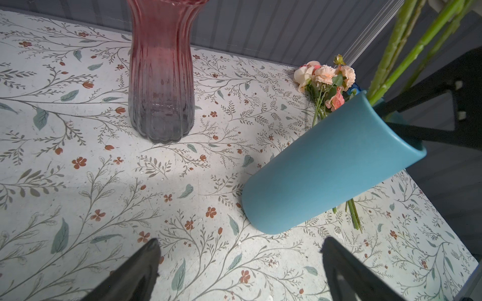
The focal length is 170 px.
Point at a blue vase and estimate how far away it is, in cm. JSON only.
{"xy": [350, 153], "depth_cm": 14.6}
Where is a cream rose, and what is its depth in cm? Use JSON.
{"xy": [347, 70], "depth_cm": 51.9}
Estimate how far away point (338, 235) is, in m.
0.324
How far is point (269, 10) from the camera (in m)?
0.501
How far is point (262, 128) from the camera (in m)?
0.406
